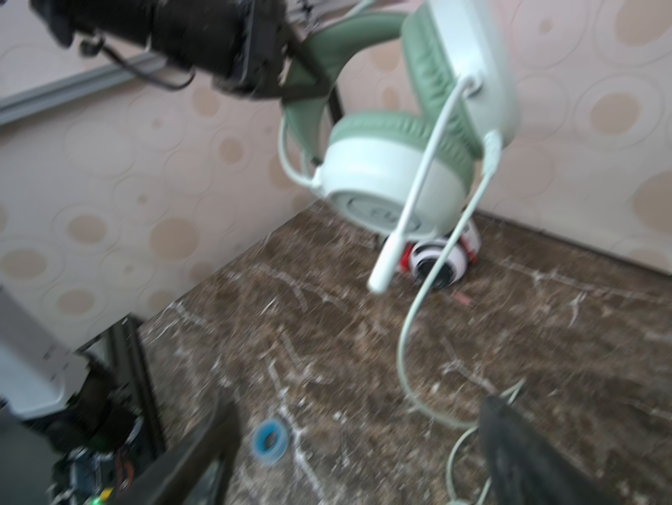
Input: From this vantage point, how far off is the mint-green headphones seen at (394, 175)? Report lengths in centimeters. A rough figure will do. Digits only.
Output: 15
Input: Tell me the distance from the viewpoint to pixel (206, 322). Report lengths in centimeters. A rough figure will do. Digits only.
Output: 64
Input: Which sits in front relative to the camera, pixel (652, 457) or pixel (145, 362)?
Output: pixel (652, 457)
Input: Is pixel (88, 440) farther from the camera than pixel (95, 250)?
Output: Nope
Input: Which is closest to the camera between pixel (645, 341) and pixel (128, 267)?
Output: pixel (645, 341)
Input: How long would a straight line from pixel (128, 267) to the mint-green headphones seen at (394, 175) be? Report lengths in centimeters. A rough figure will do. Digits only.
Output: 75
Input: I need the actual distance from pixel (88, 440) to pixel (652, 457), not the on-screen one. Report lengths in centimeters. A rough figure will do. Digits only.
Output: 71
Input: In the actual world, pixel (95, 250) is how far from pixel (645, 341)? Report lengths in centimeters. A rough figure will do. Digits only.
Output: 99
